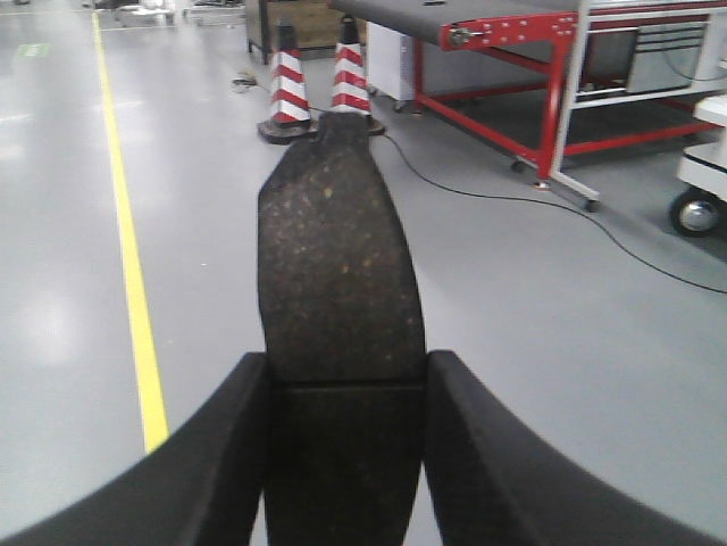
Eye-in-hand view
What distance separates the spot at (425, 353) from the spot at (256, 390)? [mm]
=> About 36 millimetres.
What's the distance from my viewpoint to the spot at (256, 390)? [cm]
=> About 10.9 centimetres.
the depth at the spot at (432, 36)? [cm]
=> About 222.5 centimetres.
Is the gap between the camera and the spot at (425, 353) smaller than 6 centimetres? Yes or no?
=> No.
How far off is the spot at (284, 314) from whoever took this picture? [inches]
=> About 5.2 inches.
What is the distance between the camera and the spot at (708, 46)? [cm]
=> About 257.8 centimetres.
